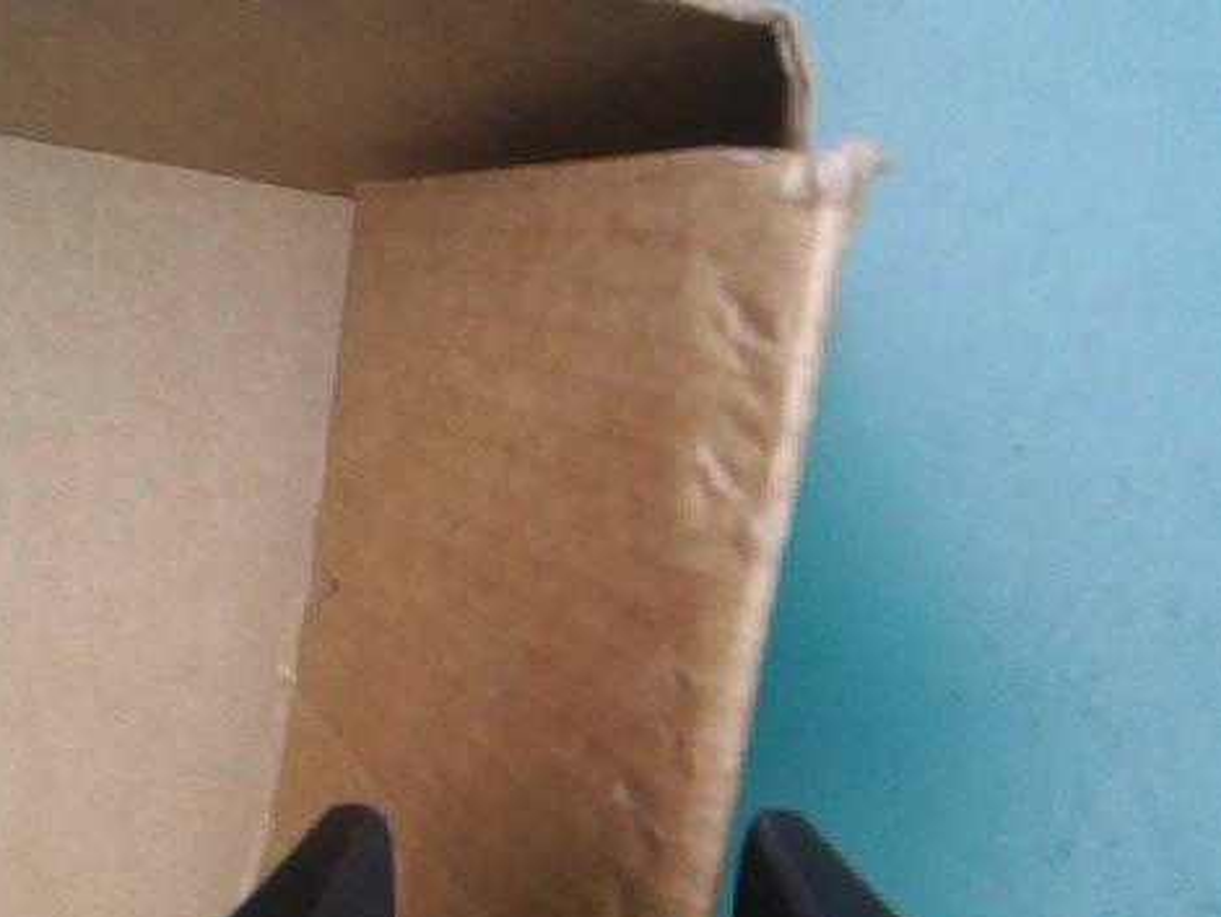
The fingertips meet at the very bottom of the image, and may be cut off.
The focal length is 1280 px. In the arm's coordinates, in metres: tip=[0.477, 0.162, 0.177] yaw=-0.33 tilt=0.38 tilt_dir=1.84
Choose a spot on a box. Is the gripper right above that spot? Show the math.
Box: at (266, 414)
Going straight down, the gripper lands at: (561, 900)
Error right in the picture ≈ -0.071 m
Error up in the picture ≈ 0.052 m
Picture right, in the arm's axes = (cos(yaw), sin(yaw)) = (cos(-0.33), sin(-0.33)) = (0.946, -0.324)
Picture up, in the arm's axes = (-sin(yaw), cos(yaw)) = (0.324, 0.946)
Move = error right × picture right + error up × picture up = -0.071 × (0.946, -0.324) + 0.052 × (0.324, 0.946) = (-0.050, 0.072) m
Goal = tip + move = (0.477, 0.162) + (-0.050, 0.072) = (0.427, 0.234) m
Length of the move = √((-0.050)² + 0.072²) = 0.088 m
Lined up (within 0.02 m)? 0.088 ≥ 0.02, so no
